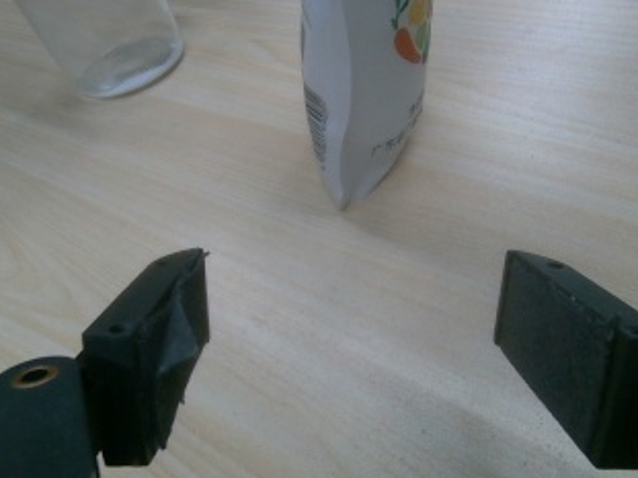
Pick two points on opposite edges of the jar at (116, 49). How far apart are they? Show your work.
Real size ~ 8.0 cm
Edges: (48, 49), (183, 49)
Size in pixels = 183 - 48 = 135 px
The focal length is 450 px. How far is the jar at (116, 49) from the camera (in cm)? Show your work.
Depth = focal length * real size / size in pixels = 450 * 8.0 / 135 = 26.7 cm
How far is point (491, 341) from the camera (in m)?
0.147
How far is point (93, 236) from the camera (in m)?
0.216
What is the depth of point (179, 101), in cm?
27.0
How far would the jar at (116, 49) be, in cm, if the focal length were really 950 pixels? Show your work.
Depth = focal length * real size / size in pixels = 950 * 8.0 / 135 = 56.3 cm
